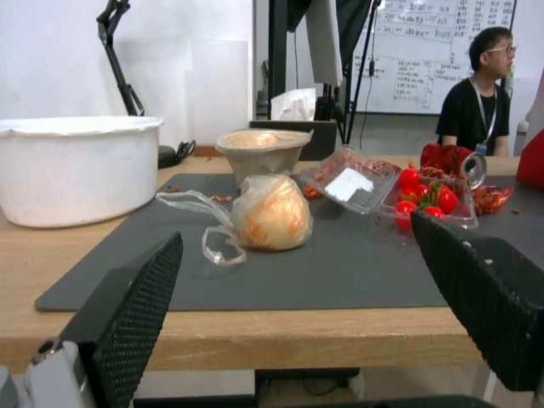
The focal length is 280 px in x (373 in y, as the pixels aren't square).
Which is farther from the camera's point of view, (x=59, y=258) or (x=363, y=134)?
(x=363, y=134)

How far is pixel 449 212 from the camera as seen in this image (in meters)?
0.363

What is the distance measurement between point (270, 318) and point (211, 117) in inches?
24.71

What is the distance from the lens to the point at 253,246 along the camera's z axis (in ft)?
0.954

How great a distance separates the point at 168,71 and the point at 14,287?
0.630 metres

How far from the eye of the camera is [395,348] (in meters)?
0.194

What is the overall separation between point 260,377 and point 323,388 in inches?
10.54

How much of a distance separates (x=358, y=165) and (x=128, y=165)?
36.9 centimetres

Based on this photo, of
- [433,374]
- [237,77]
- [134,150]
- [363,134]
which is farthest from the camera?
[363,134]

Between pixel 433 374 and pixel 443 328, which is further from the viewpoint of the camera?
pixel 433 374

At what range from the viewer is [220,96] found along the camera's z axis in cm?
74.7

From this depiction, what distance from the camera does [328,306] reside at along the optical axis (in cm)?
21.7

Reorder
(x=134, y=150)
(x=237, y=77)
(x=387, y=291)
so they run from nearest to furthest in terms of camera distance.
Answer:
1. (x=387, y=291)
2. (x=134, y=150)
3. (x=237, y=77)

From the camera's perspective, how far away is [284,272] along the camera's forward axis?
10.20 inches

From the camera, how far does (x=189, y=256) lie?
0.283 meters

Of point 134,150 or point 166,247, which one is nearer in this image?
point 166,247

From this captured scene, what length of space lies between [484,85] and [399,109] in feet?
2.613

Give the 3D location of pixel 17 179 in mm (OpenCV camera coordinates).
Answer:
(-288, -24, 311)

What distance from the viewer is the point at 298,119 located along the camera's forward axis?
0.749 metres

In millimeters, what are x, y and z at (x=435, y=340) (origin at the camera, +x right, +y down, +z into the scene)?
(116, 71, 193)

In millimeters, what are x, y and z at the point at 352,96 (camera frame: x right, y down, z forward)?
(744, -764, 2508)

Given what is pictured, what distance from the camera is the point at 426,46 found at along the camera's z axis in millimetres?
2425

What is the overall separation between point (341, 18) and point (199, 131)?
87.6 centimetres
